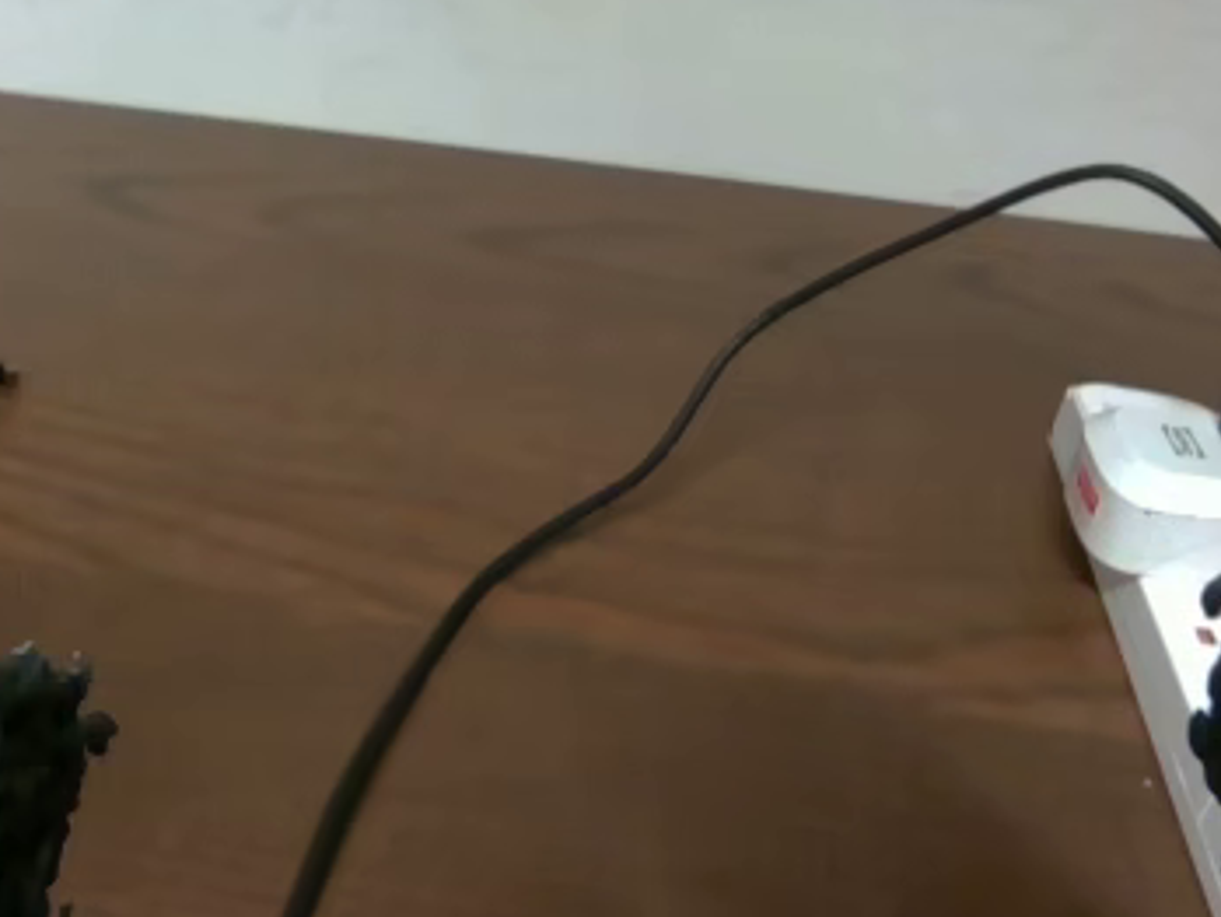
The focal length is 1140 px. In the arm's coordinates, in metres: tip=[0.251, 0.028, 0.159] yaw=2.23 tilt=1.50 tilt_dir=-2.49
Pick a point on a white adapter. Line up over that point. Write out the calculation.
White adapter: pixel (1191, 505)
Going straight down, the gripper lands: below the image
Error right in the image ≈ 0.166 m
Error up in the image ≈ 0.184 m
Image right, in the arm's axes = (cos(yaw), sin(yaw)) = (cos(2.23), sin(2.23)) = (-0.612, 0.790)
Image up, in the arm's axes = (-sin(yaw), cos(yaw)) = (-0.790, -0.612)
Move = error right × image right + error up × image up = 0.166 × (-0.612, 0.790) + 0.184 × (-0.790, -0.612) = (-0.247, 0.019) m
Goal = tip + move = (0.251, 0.028) + (-0.247, 0.019) = (0.004, 0.047) m
Distance to move = √((-0.247)² + 0.019²) = 0.248 m
Lined up to begin with (within 0.02 m)? 0.248 ≥ 0.02, so no
